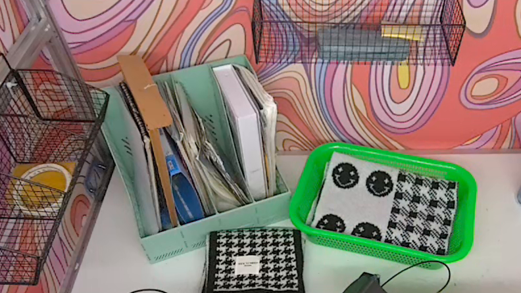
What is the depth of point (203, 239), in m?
0.993
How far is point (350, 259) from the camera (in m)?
1.022
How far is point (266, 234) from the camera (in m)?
1.008
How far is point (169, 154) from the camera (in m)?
0.914
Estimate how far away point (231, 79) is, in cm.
99.8
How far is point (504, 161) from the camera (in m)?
1.251
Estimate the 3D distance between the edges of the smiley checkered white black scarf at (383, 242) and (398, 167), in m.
0.181
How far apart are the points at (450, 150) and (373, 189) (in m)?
0.291
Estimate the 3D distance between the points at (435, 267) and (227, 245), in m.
0.433
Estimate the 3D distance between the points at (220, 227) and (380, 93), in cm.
48.5
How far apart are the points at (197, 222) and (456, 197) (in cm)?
55.0
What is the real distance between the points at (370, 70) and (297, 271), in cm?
48.4
